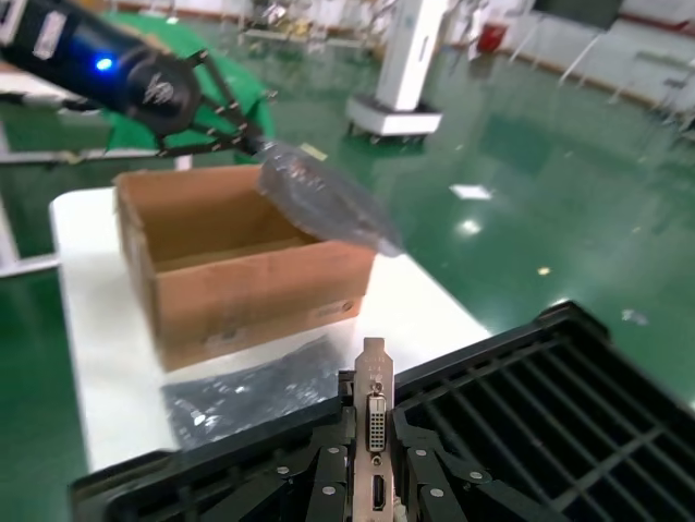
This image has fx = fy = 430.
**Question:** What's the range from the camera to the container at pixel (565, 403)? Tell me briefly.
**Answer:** Seen from the camera, the container at pixel (565, 403) lies at a depth of 46.9 centimeters.

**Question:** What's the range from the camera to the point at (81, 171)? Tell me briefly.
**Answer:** Seen from the camera, the point at (81, 171) lies at a depth of 232.1 centimeters.

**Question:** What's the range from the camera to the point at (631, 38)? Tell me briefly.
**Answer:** Seen from the camera, the point at (631, 38) lies at a depth of 534.2 centimeters.

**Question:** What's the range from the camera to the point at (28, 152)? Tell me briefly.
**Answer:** Seen from the camera, the point at (28, 152) lies at a depth of 235.8 centimeters.

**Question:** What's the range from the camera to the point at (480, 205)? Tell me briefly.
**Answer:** Seen from the camera, the point at (480, 205) lies at a depth of 273.6 centimeters.

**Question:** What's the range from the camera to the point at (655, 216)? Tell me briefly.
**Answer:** Seen from the camera, the point at (655, 216) lies at a depth of 316.7 centimeters.

